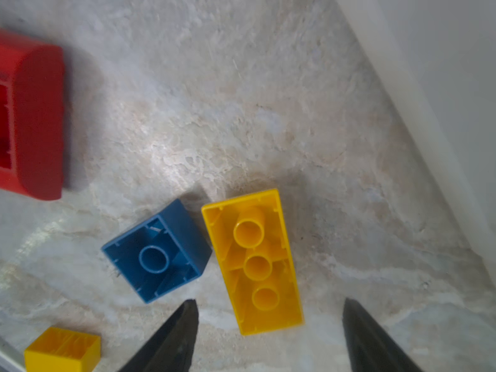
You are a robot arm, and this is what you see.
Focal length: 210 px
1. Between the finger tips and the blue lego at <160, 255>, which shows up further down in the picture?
the finger tips
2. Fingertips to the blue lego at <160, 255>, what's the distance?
0.059 metres
